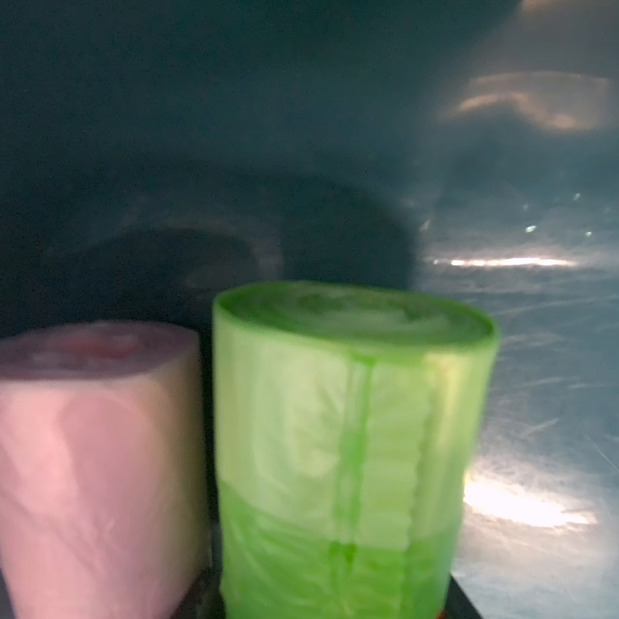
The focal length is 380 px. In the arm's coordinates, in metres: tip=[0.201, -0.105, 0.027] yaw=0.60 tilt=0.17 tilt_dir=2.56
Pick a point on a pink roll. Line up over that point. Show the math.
Pink roll: at (77, 401)
Going straight down, the gripper lands at: (319, 525)
Error right in the picture ≈ -0.040 m
Error up in the picture ≈ 0.049 m
Picture right, in the arm's axes = (cos(yaw), sin(yaw)) = (cos(0.60), sin(0.60)) = (0.825, 0.565)
Picture up, in the arm's axes = (-sin(yaw), cos(yaw)) = (-0.565, 0.825)
Move = error right × picture right + error up × picture up = -0.040 × (0.825, 0.565) + 0.049 × (-0.565, 0.825) = (-0.061, 0.018) m
New position = tip + move = (0.201, -0.105) + (-0.061, 0.018) = (0.140, -0.087) m
Distance to move = √((-0.061)² + 0.018²) = 0.064 m
Already lined up (within 0.02 m)? 0.064 ≥ 0.02, so no
